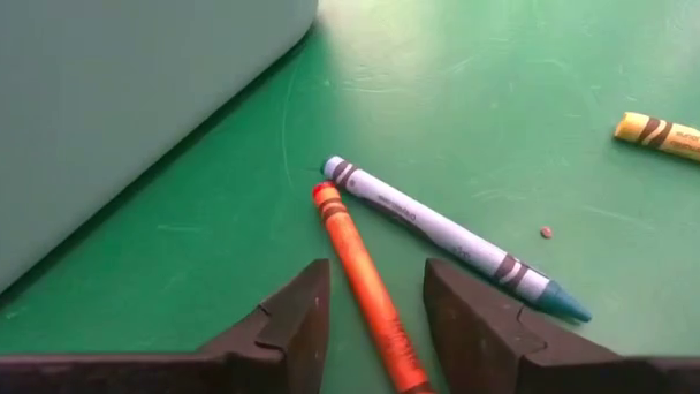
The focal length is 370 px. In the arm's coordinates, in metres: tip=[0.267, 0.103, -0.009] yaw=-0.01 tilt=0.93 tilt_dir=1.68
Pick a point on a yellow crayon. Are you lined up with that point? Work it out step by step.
Yellow crayon: pixel (664, 136)
Spot straight below the gripper: (379, 275)
Gap right in the picture ~ 0.087 m
Gap up in the picture ~ 0.035 m
Picture right, in the arm's axes = (cos(yaw), sin(yaw)) = (cos(-0.01), sin(-0.01)) = (1.000, -0.010)
Picture up, in the arm's axes = (-sin(yaw), cos(yaw)) = (0.010, 1.000)
Move = gap right * picture right + gap up * picture up = 0.087 * (1.000, -0.010) + 0.035 * (0.010, 1.000) = (0.087, 0.034) m
Goal = tip + move = (0.267, 0.103) + (0.087, 0.034) = (0.354, 0.137) m
Length of the move = sqrt(0.087**2 + 0.034**2) = 0.093 m
Lined up (within 0.02 m)? 0.093 >= 0.02, so no
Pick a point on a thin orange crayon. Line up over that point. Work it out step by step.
Thin orange crayon: pixel (371, 294)
Spot straight below the gripper: (379, 275)
Gap right in the picture ~ -0.002 m
Gap up in the picture ~ -0.007 m
Picture right, in the arm's axes = (cos(yaw), sin(yaw)) = (cos(-0.01), sin(-0.01)) = (1.000, -0.010)
Picture up, in the arm's axes = (-sin(yaw), cos(yaw)) = (0.010, 1.000)
Move = gap right * picture right + gap up * picture up = -0.002 * (1.000, -0.010) + (-0.007) * (0.010, 1.000) = (-0.002, -0.007) m
Goal = tip + move = (0.267, 0.103) + (-0.002, -0.007) = (0.265, 0.096) m
Length of the move = sqrt((-0.002)**2 + (-0.007)**2) = 0.007 m
Lined up before the move (within 0.02 m)? 0.007 < 0.02, so yes
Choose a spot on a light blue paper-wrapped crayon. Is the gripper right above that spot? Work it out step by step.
Light blue paper-wrapped crayon: pixel (451, 236)
Spot straight below the gripper: (379, 275)
Gap right in the picture ~ 0.022 m
Gap up in the picture ~ 0.008 m
Picture right, in the arm's axes = (cos(yaw), sin(yaw)) = (cos(-0.01), sin(-0.01)) = (1.000, -0.010)
Picture up, in the arm's axes = (-sin(yaw), cos(yaw)) = (0.010, 1.000)
Move = gap right * picture right + gap up * picture up = 0.022 * (1.000, -0.010) + 0.008 * (0.010, 1.000) = (0.022, 0.008) m
Goal = tip + move = (0.267, 0.103) + (0.022, 0.008) = (0.289, 0.111) m
Length of the move = sqrt(0.022**2 + 0.008**2) = 0.023 m
Lined up (within 0.02 m)? 0.023 >= 0.02, so no
